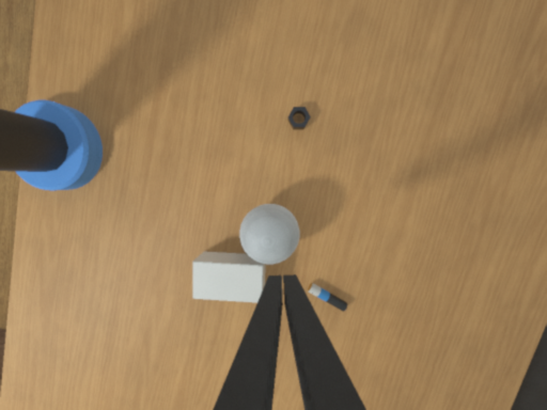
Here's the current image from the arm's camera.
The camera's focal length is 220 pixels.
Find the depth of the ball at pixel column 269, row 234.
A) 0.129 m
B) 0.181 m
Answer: B
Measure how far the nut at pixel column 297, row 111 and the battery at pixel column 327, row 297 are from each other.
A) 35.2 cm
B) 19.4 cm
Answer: B
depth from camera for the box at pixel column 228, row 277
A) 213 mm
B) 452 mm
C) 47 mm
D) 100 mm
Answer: A
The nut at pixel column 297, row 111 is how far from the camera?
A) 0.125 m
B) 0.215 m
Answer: B
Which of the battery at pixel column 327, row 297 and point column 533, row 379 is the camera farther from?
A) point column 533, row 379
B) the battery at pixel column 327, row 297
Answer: A
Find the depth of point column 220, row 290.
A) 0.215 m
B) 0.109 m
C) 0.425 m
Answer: A
